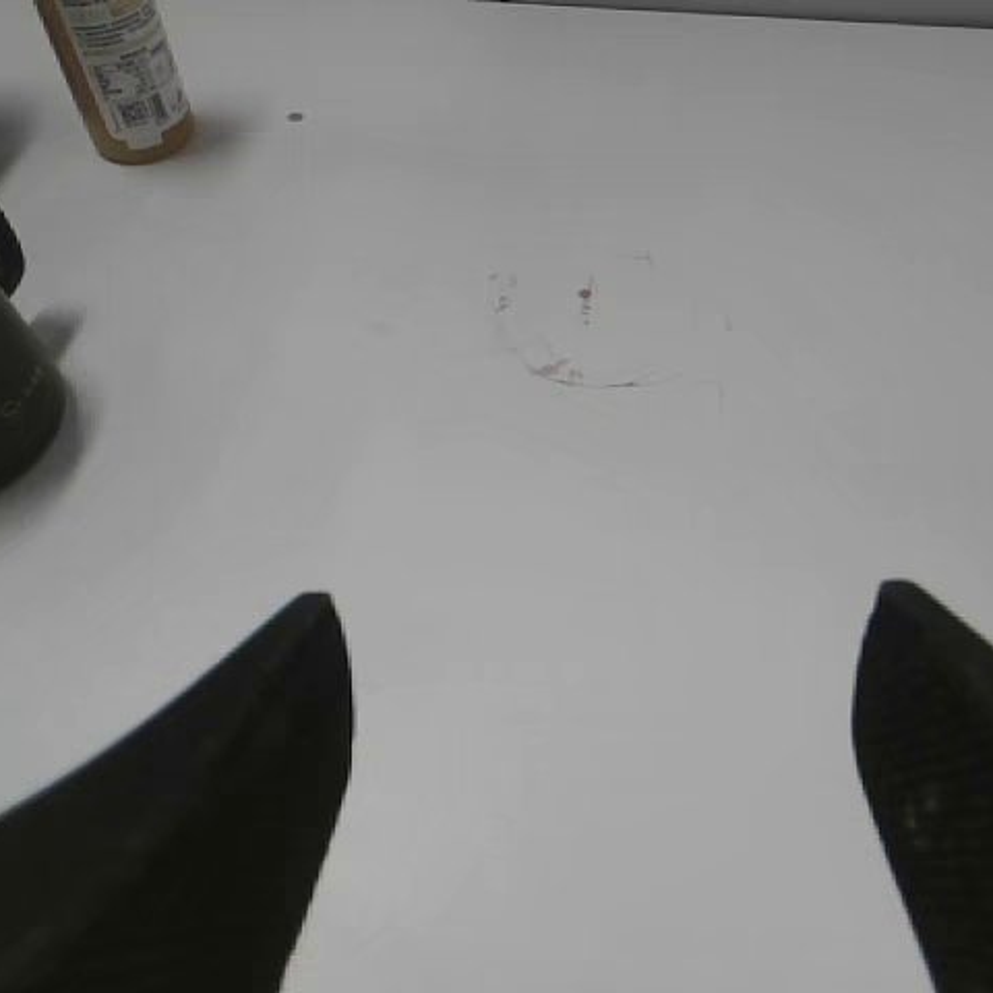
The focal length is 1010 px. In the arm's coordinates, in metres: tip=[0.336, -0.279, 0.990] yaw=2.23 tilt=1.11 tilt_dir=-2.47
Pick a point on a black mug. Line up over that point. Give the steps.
Black mug: at (7, 381)
Going straight down, the gripper lands: below the image
Error right in the image ≈ -0.217 m
Error up in the image ≈ 0.205 m
Image right, in the arm's axes = (cos(yaw), sin(yaw)) = (cos(2.23), sin(2.23)) = (-0.612, 0.790)
Image up, in the arm's axes = (-sin(yaw), cos(yaw)) = (-0.790, -0.612)
Move = error right × image right + error up × image up = -0.217 × (-0.612, 0.790) + 0.205 × (-0.790, -0.612) = (-0.029, -0.297) m
Goal = tip + move = (0.336, -0.279) + (-0.029, -0.297) = (0.307, -0.576) m
Distance to move = √((-0.029)² + (-0.297)²) = 0.298 m
Lined up before the move (within 0.02 m)? 0.298 ≥ 0.02, so no
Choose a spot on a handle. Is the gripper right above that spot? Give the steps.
Handle: at (7, 253)
Going straight down, the gripper lands: below the image
Error right in the image ≈ -0.249 m
Error up in the image ≈ 0.286 m
Image right, in the arm's axes = (cos(yaw), sin(yaw)) = (cos(2.23), sin(2.23)) = (-0.612, 0.790)
Image up, in the arm's axes = (-sin(yaw), cos(yaw)) = (-0.790, -0.612)
Move = error right × image right + error up × image up = -0.249 × (-0.612, 0.790) + 0.286 × (-0.790, -0.612) = (-0.074, -0.372) m
Goal = tip + move = (0.336, -0.279) + (-0.074, -0.372) = (0.262, -0.651) m
Distance to move = √((-0.074)² + (-0.372)²) = 0.379 m
Lined up (within 0.02 m)? 0.379 ≥ 0.02, so no
